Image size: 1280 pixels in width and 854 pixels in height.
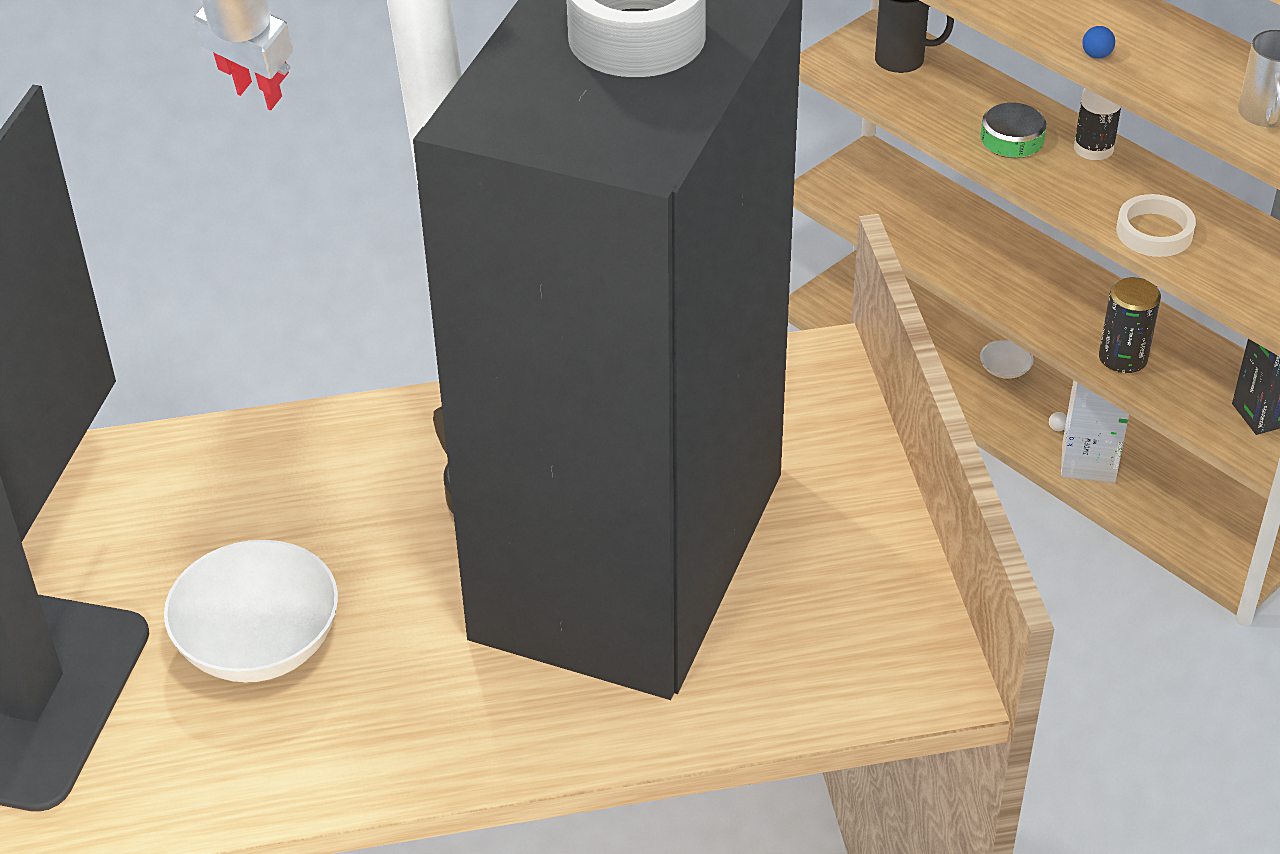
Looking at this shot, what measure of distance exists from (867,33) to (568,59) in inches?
61.67

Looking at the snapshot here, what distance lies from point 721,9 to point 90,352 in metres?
0.662

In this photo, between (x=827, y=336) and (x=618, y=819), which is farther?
(x=618, y=819)

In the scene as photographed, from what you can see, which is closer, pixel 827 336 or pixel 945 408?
pixel 945 408

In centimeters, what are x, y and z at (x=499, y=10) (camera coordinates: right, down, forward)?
(-25.9, -76.6, 400.9)

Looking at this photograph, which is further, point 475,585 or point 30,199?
point 475,585

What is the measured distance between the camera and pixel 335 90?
3.839 m

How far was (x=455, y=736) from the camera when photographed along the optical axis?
6.155ft

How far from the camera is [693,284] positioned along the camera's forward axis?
1.615m

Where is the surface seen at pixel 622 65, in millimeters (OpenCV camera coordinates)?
(-13, -266, 1604)

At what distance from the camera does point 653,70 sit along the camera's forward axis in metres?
1.607

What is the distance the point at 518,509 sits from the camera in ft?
5.903

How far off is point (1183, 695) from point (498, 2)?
1899 millimetres

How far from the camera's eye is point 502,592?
6.183 ft

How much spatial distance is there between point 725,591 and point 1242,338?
1631 millimetres

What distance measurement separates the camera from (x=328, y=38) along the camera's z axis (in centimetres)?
395.3

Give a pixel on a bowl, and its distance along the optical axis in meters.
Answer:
(251, 610), 1.974 meters

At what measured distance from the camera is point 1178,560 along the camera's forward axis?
300.5 cm
